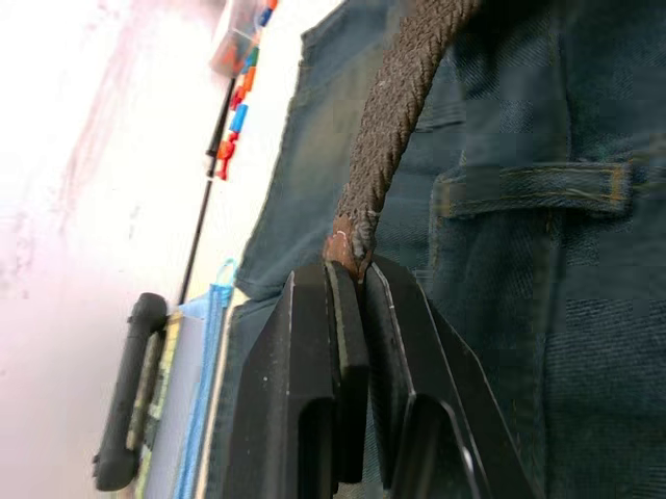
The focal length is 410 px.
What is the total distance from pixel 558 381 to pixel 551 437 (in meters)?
0.02

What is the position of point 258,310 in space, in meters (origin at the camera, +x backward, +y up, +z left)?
(-0.342, -0.051, 0.059)

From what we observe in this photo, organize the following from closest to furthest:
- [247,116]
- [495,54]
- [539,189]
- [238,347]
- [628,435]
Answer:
[628,435]
[539,189]
[495,54]
[238,347]
[247,116]

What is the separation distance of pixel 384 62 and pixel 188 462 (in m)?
0.41

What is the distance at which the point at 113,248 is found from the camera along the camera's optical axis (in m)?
0.60

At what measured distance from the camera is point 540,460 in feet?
0.38

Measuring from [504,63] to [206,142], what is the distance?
62.1 cm

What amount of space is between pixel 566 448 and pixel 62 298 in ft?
2.01

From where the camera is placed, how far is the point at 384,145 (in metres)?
0.10

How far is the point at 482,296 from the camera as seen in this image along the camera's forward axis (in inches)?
5.38

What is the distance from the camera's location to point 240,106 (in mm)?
627

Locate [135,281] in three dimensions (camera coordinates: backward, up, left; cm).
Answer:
(-60.2, -4.7, 28.5)

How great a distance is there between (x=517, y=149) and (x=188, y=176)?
2.018 ft

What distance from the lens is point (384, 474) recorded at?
66 millimetres

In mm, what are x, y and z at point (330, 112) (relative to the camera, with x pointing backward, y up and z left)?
(-343, 115, -1)

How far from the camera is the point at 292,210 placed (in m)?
0.35

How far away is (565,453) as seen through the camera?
11.1 cm

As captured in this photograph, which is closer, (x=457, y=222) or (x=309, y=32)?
(x=457, y=222)

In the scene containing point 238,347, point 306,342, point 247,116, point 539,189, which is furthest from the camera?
point 247,116

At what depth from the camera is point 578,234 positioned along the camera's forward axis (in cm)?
12.0

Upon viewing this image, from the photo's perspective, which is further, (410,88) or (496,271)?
(496,271)

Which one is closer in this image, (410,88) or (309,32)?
(410,88)
